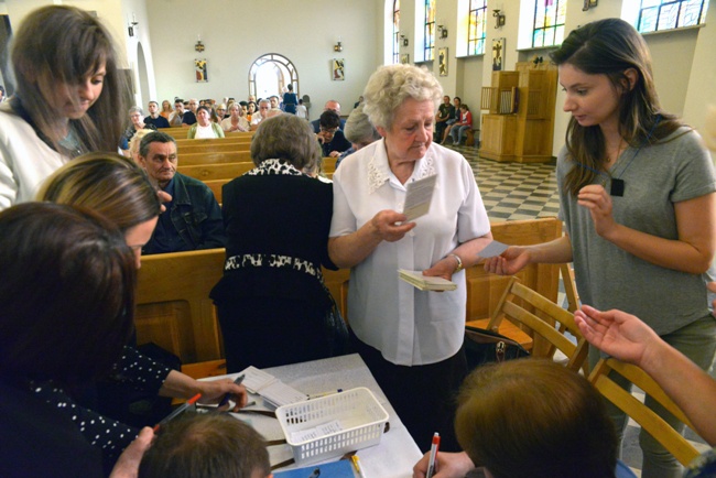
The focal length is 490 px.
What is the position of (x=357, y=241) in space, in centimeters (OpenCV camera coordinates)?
(0, 1, 171)

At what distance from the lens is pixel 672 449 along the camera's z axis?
4.40 ft

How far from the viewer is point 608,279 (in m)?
1.67

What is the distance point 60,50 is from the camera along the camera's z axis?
4.62 ft

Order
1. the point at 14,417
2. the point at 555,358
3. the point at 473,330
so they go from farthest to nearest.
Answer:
the point at 555,358 > the point at 473,330 > the point at 14,417

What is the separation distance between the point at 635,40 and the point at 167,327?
2.32 meters

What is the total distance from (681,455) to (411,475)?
74 centimetres

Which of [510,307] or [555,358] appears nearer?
[510,307]

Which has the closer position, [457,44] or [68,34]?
[68,34]

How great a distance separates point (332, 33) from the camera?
69.3 ft

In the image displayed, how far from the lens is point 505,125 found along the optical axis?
1145 centimetres

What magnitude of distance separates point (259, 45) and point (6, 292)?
2186 centimetres

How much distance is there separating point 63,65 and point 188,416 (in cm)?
109

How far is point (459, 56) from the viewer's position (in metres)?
14.8

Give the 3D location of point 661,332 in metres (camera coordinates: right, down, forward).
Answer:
(0.98, 0.30, 1.58)

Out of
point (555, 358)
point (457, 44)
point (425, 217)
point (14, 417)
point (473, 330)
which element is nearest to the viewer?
point (14, 417)

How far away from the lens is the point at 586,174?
5.53ft

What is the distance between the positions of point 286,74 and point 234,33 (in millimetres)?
3881

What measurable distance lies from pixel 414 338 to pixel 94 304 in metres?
1.24

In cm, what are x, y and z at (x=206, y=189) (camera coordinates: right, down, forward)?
(-95, -31, 309)

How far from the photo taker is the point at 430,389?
1.90 metres

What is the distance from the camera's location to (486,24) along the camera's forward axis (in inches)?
526

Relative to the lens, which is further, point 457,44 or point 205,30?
point 205,30
